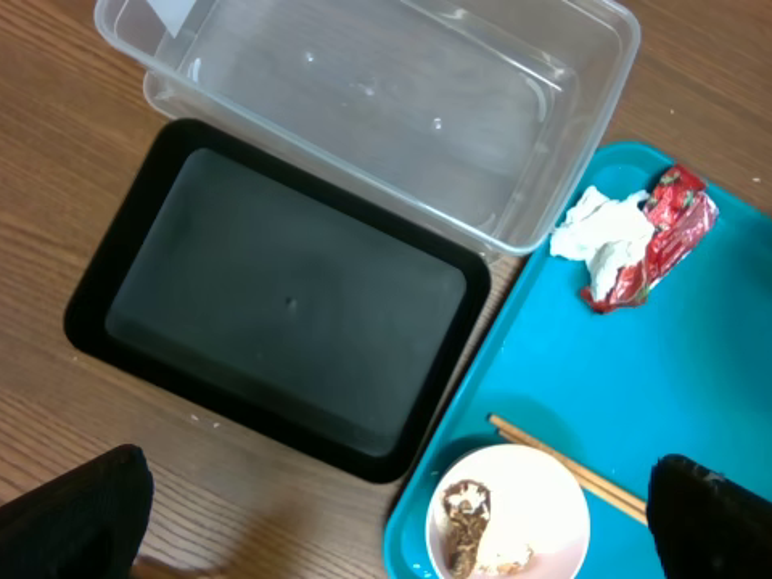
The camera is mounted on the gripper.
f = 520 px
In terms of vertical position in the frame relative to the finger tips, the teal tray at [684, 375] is further up.
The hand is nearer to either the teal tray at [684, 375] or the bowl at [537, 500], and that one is the bowl.
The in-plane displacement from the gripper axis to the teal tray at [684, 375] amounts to 23.9 cm to the right and 18.5 cm down.
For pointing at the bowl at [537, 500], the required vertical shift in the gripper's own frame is down.
